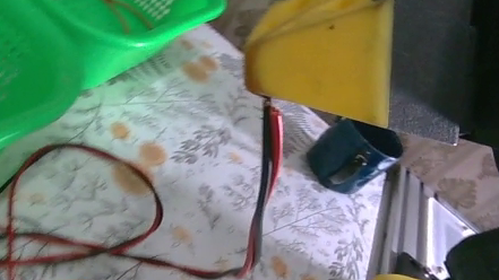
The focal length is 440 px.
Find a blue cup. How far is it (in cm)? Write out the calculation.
Position in the image: (353, 150)
Edges: (334, 124), (373, 179)
Size in the image = sqrt((373 - 334)**2 + (179 - 124)**2) = 67 px
True size ~ 8.0 cm
Depth = focal length * true size / size in the image = 440 * 8.0 / 67 = 52.5 cm
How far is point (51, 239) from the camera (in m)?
0.318
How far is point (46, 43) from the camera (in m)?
0.314
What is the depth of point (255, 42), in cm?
12.6
